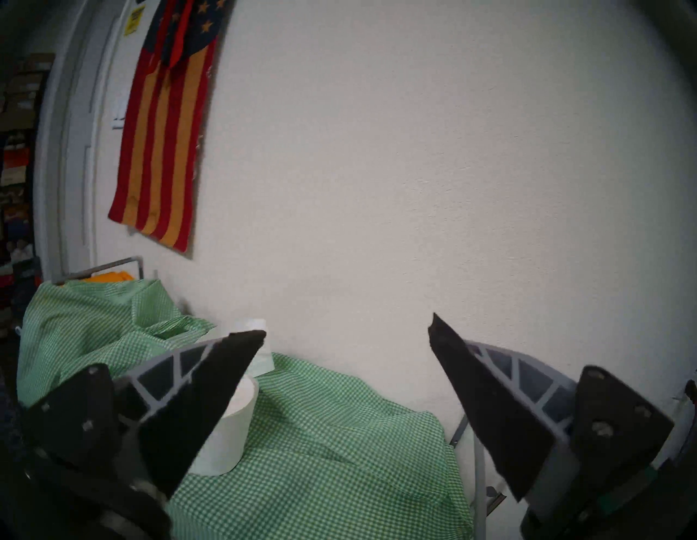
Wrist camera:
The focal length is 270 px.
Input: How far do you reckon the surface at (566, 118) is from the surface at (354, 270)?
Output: 0.406 m
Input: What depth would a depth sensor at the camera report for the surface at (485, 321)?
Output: 0.413 m
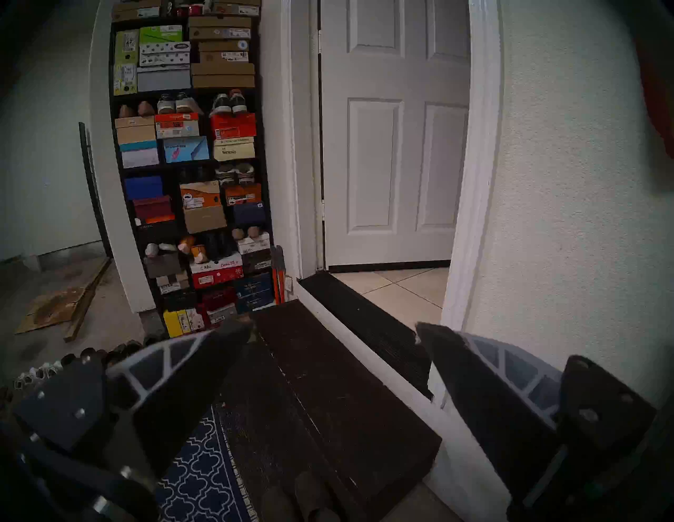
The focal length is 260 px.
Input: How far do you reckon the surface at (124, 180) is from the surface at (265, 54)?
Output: 0.893 m
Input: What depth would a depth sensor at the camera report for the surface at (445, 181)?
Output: 1.186 m
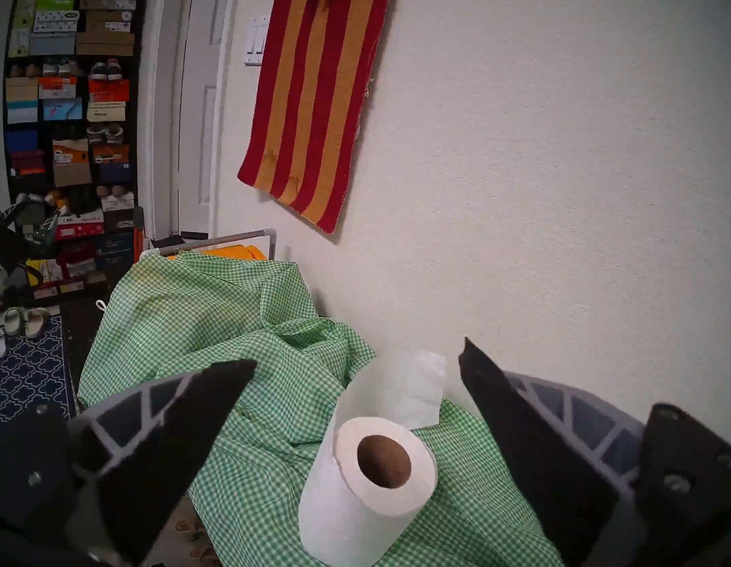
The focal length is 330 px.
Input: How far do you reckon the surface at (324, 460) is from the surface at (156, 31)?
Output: 1.875 m
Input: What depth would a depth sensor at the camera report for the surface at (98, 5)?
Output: 1.164 m
